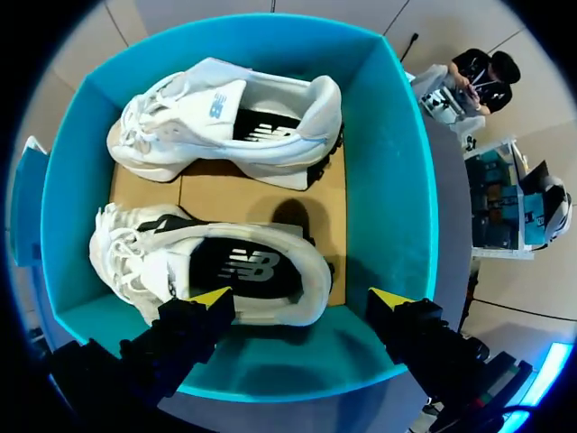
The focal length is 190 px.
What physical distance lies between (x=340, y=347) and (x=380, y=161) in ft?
0.54

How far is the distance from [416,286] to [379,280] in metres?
0.05

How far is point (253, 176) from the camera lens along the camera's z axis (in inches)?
8.05

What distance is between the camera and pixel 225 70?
11.5cm

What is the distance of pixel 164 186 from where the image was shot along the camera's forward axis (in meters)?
0.20

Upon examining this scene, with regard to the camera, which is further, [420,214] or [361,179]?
[361,179]

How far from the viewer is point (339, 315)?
7.70 inches

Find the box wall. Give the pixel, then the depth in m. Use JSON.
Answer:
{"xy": [387, 162], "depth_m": 0.145}

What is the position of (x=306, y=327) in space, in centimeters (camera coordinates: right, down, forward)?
(0.5, 10.6, 17.0)

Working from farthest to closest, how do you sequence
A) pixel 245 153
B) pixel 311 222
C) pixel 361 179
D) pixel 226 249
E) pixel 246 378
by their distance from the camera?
pixel 311 222, pixel 361 179, pixel 226 249, pixel 245 153, pixel 246 378

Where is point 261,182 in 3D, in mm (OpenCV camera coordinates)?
(-46, -46, 216)

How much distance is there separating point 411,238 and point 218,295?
0.13 m

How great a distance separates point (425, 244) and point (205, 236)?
14.7cm

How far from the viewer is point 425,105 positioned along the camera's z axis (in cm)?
111.6

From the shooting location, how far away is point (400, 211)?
13.0 cm

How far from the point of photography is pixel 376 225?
0.544ft

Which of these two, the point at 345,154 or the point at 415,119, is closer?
the point at 415,119

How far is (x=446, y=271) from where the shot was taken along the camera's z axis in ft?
0.88
